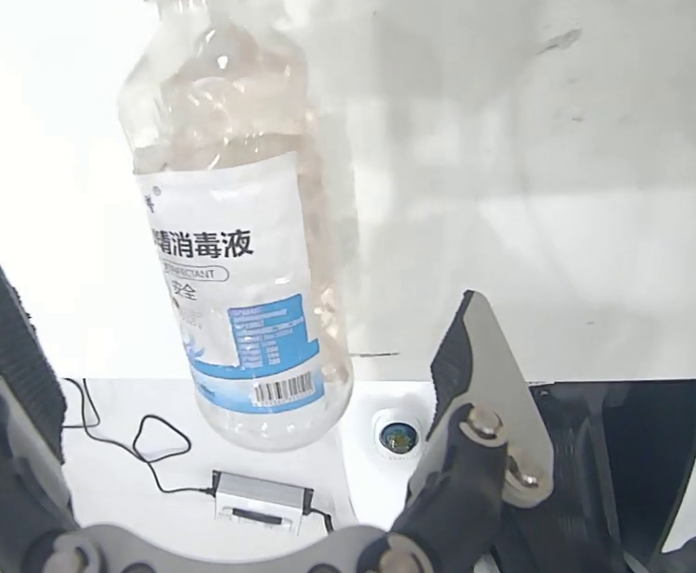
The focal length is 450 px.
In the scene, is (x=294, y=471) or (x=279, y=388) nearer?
(x=279, y=388)

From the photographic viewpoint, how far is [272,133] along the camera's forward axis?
121 mm

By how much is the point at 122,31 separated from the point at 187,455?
1.250m

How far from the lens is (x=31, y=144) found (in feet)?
0.548

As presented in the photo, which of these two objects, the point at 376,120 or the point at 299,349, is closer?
the point at 299,349

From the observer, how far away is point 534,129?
6.90 inches

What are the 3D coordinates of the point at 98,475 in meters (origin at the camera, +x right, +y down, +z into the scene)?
(-0.756, 0.594, 1.241)

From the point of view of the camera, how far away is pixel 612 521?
72.2 centimetres

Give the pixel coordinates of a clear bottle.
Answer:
(225, 178)

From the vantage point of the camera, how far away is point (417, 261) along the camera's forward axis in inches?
7.99

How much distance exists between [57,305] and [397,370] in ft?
0.606

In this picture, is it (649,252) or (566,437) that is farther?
(566,437)

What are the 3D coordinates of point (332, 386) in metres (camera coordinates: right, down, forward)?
(-0.006, 0.038, 0.171)

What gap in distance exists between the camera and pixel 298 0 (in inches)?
5.83

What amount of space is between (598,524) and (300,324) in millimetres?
757

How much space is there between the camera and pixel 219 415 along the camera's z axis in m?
0.166

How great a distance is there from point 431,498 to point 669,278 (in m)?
0.180

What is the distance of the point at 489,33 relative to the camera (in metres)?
0.157
